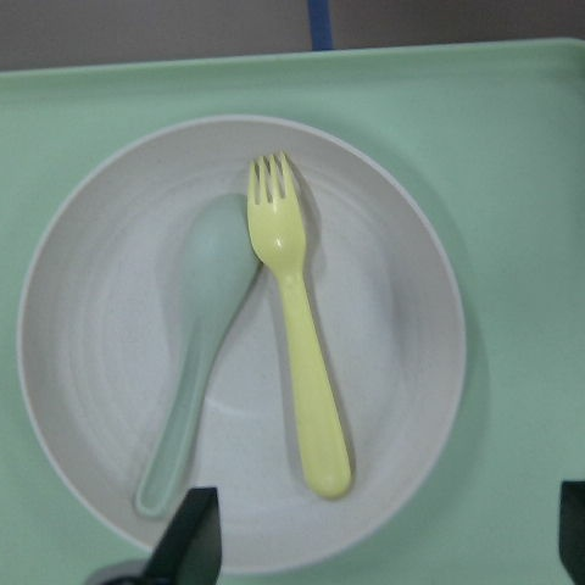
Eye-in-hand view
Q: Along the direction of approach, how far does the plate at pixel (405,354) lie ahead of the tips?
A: About 11.4 centimeters.
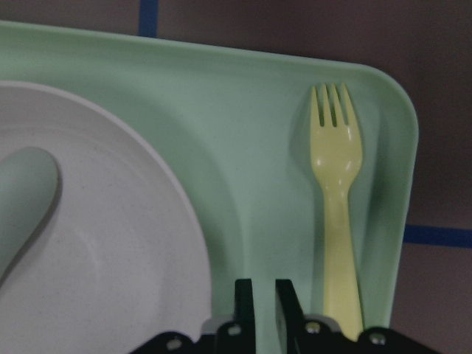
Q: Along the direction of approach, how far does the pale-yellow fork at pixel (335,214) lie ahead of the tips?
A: About 2.3 centimeters.
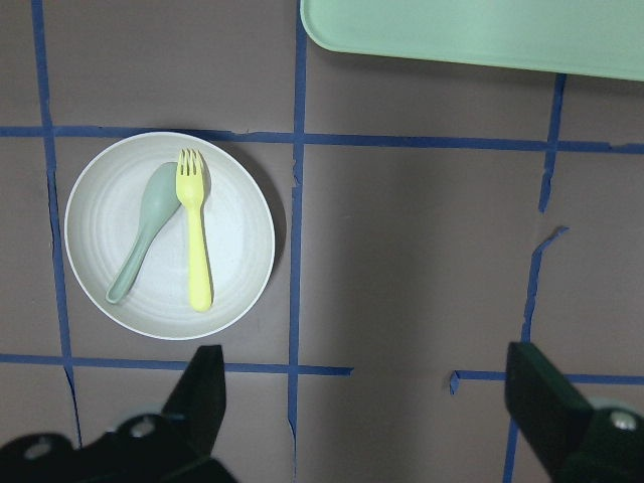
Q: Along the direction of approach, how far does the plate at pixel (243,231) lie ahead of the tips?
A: About 30.6 centimeters.
